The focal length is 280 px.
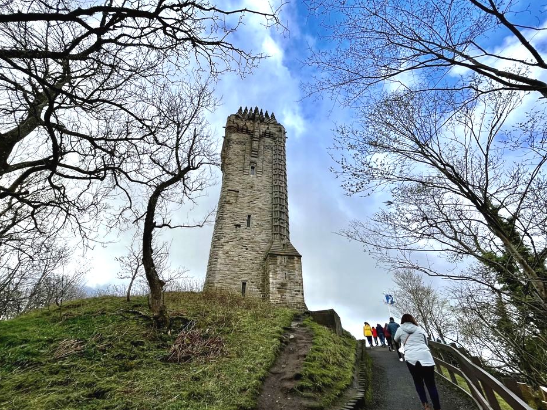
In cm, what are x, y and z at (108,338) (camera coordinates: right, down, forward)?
(-393, 318, 677)

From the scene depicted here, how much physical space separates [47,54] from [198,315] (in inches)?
303

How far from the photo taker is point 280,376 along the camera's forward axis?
6.28 meters

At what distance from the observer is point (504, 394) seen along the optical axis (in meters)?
2.67

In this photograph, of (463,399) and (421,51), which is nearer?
(421,51)

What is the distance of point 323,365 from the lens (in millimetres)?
6957

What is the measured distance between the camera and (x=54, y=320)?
7.74m

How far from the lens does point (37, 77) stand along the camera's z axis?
3187mm

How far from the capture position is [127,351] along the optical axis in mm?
6377

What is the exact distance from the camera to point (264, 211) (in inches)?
701

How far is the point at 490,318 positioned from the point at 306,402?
13.6 feet

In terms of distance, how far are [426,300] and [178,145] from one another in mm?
25274

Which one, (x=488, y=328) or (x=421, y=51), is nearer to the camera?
(x=421, y=51)

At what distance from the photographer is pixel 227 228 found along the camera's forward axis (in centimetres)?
1663

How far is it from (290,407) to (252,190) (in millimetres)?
14198

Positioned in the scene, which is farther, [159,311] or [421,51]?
[159,311]

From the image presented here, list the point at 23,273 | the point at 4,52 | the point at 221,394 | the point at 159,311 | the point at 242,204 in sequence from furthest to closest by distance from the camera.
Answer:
the point at 242,204
the point at 23,273
the point at 159,311
the point at 221,394
the point at 4,52

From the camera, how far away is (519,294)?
15.6ft

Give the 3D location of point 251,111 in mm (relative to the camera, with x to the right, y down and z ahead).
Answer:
(-1756, -7444, 22370)

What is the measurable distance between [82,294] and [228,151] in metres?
17.8

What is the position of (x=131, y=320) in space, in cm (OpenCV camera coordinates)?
(-391, 318, 784)

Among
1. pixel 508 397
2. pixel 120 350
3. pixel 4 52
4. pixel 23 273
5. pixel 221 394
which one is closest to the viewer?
pixel 508 397

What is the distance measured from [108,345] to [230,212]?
11.1m
